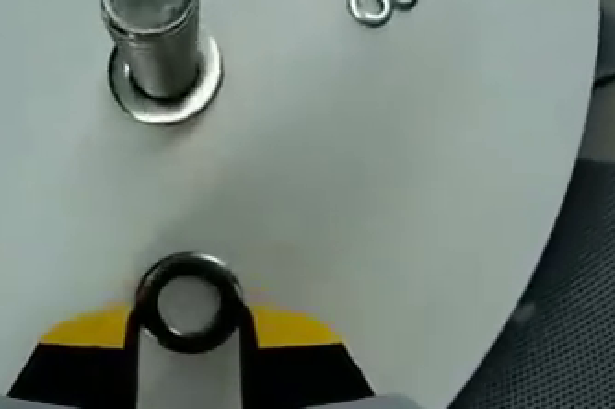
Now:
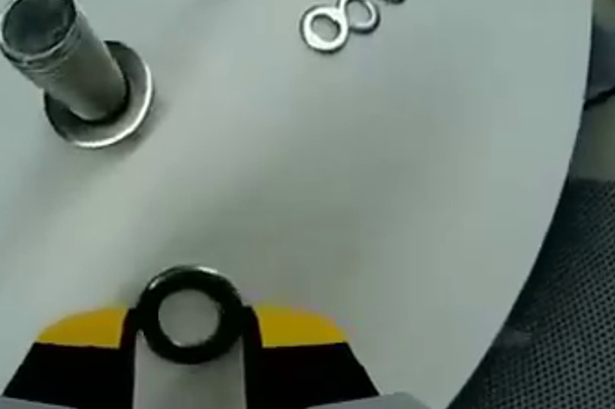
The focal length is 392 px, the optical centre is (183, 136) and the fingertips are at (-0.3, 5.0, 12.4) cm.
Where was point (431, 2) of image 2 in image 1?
out of view
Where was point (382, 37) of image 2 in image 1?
[418, 15]
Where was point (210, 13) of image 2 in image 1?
out of view
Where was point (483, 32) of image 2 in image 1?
[505, 13]
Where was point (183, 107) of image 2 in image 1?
[244, 83]
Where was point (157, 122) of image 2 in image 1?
[219, 97]
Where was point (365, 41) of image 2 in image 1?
[405, 17]
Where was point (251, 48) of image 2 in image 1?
[303, 22]
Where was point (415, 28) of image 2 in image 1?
[446, 8]
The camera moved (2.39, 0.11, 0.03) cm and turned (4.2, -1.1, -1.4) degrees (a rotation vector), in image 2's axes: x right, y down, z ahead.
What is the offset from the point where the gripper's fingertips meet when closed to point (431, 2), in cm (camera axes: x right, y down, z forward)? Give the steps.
Match in image 1: out of view, so can't triangulate
Depth by eye ≈ 14.1 cm
Right of the camera ≈ 11.0 cm
Down from the camera ≈ -5.9 cm
Offset = (right, down, depth) − fingertips = (11.0, -5.9, 14.1) − (-0.3, 5.0, 12.4) = (11.3, -10.9, 1.7) cm
Would the fingertips close on that exact spot? no
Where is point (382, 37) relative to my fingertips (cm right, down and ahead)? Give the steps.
Match in image 1: (418, 15)
Lens distortion: too large to triangulate
Depth by eye ≈ 13.8 cm
Right of the camera ≈ 7.9 cm
Down from the camera ≈ -3.9 cm
Offset = (right, down, depth) − fingertips = (7.9, -3.9, 13.8) − (-0.3, 5.0, 12.4) = (8.2, -8.9, 1.4) cm
Would the fingertips close on that exact spot? no
